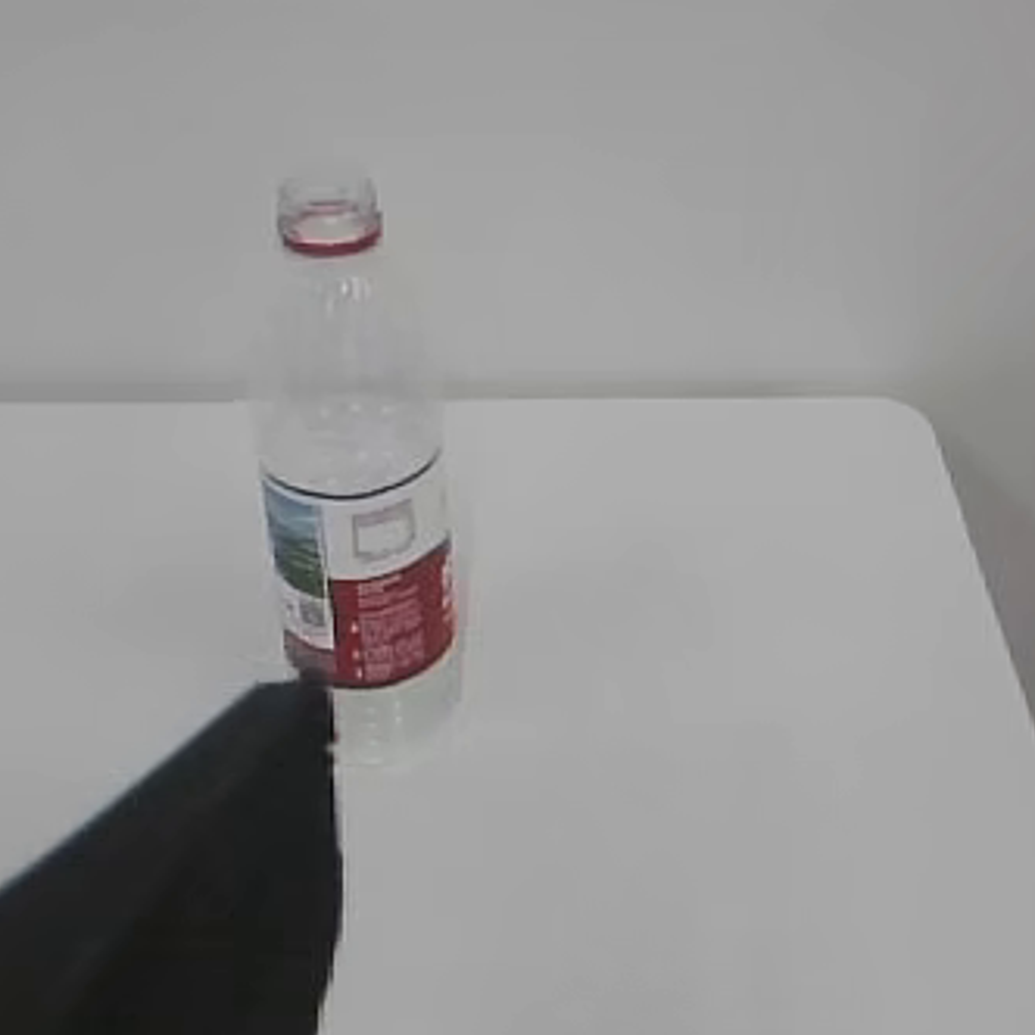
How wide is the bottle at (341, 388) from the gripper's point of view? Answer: 57 mm
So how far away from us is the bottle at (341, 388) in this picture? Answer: 490 mm
